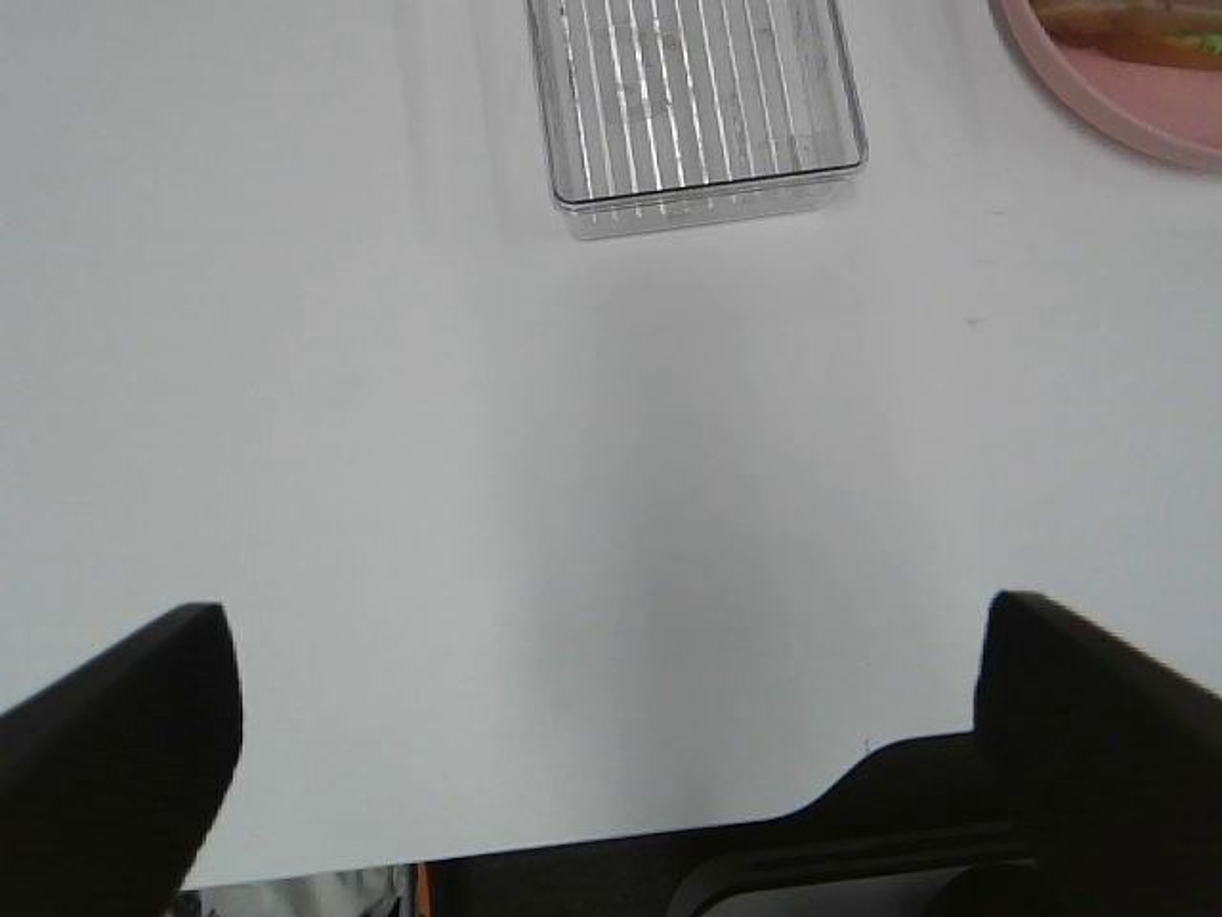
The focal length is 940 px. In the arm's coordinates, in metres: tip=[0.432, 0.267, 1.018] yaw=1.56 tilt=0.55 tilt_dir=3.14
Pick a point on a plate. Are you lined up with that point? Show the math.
Plate: pixel (1159, 109)
Where the gripper would land: (595, 612)
Gap right in the picture ≈ 0.259 m
Gap up in the picture ≈ 0.231 m
Picture right, in the arm's axes = (cos(yaw), sin(yaw)) = (cos(1.56), sin(1.56)) = (0.011, 1.000)
Picture up, in the arm's axes = (-sin(yaw), cos(yaw)) = (-1.000, 0.011)
Move = gap right · picture right + gap up · picture up = 0.259 · (0.011, 1.000) + 0.231 · (-1.000, 0.011) = (-0.228, 0.262) m
Target = tip + move = (0.432, 0.267) + (-0.228, 0.262) = (0.204, 0.529) m
Length of the move = √((-0.228)² + 0.262²) = 0.347 m
Lined up (within 0.02 m)? 0.347 ≥ 0.02, so no
